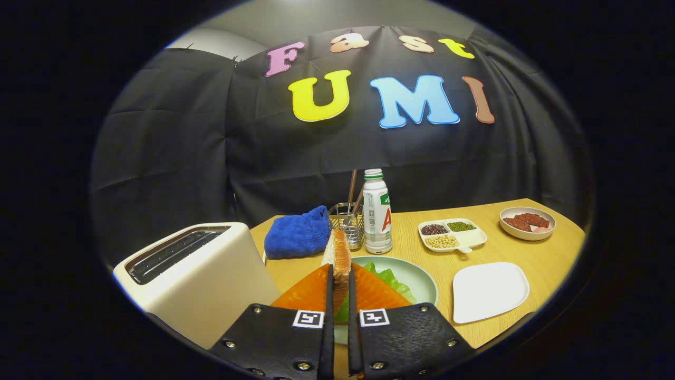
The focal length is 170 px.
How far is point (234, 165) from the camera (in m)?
0.86
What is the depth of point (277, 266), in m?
0.35
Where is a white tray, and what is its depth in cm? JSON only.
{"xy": [472, 238], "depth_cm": 31.6}
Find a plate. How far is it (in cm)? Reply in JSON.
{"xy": [411, 275], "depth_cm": 24.6}
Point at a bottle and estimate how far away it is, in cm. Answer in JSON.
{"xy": [376, 193], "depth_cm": 34.3}
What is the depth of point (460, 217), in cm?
47.1
